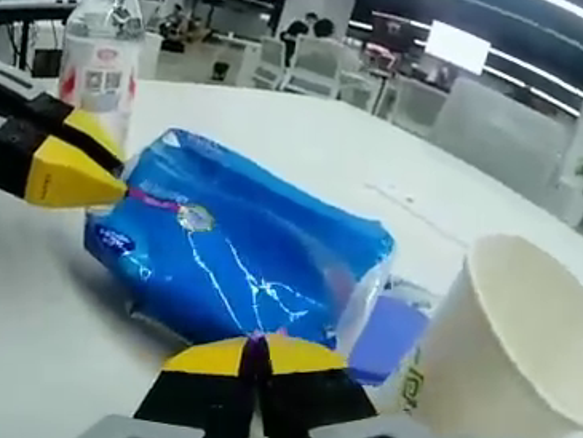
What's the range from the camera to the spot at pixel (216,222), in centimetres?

14.9 centimetres

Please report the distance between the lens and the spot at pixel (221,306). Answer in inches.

5.0 inches

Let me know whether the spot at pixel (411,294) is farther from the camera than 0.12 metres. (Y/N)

Y

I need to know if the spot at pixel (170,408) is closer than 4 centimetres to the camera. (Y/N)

N

